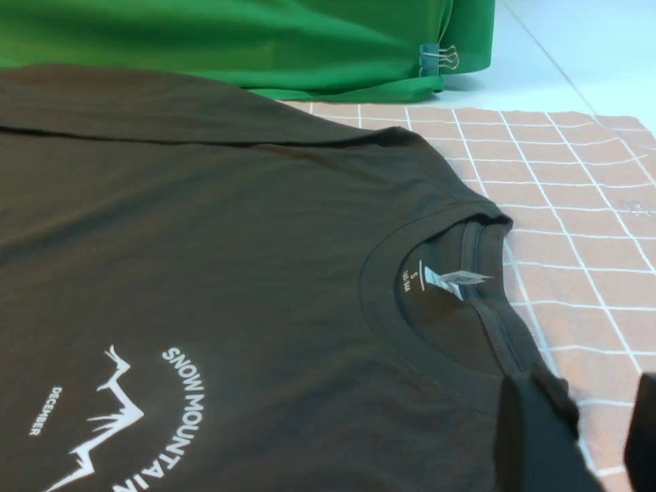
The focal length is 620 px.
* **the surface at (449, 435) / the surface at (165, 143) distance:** 0.372 meters
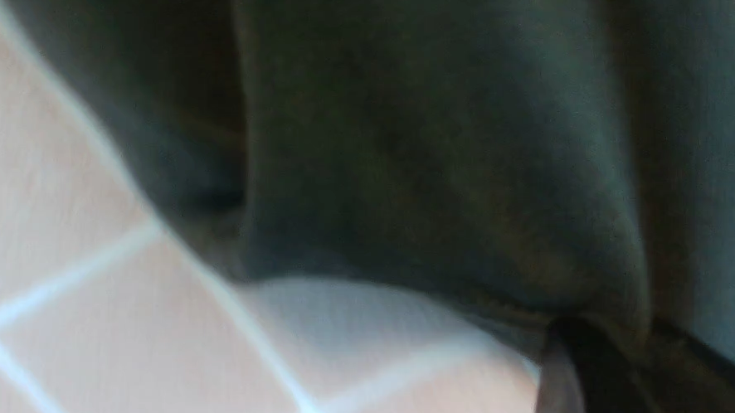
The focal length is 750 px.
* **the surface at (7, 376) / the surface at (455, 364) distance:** 0.083 meters
